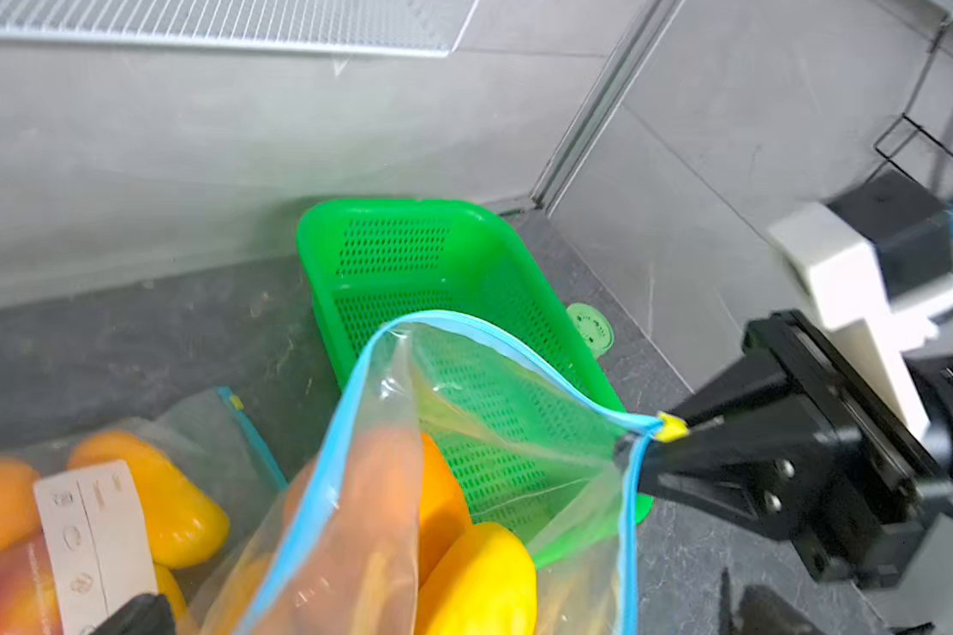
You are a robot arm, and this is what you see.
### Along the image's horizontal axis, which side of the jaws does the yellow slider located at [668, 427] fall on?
Right.

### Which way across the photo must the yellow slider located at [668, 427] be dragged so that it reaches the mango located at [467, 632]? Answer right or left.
Left.

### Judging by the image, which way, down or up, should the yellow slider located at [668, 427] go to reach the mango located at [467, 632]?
Down.

